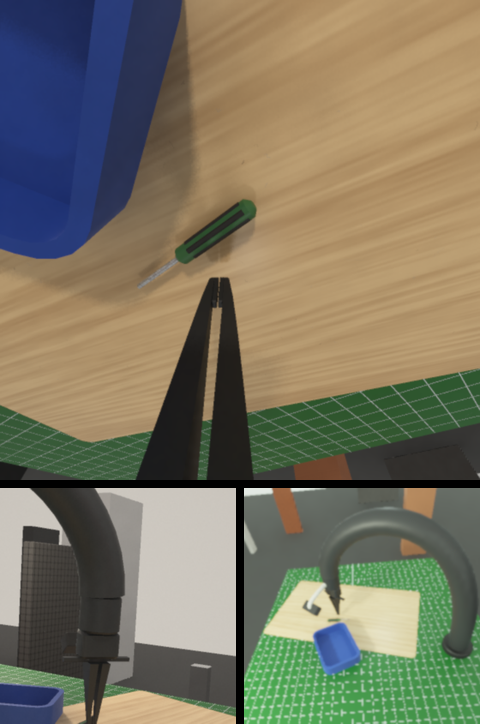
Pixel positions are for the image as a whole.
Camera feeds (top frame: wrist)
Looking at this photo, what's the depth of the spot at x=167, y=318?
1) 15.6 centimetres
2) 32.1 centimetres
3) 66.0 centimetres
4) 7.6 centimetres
1) 15.6 centimetres

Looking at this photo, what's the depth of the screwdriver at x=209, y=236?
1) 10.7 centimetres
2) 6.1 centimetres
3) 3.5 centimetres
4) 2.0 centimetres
1) 10.7 centimetres

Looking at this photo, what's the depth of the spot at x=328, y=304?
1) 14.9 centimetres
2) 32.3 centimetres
1) 14.9 centimetres

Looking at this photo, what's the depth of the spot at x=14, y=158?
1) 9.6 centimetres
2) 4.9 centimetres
1) 9.6 centimetres

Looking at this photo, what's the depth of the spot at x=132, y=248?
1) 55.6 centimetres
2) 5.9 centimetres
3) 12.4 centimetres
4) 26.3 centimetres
3) 12.4 centimetres

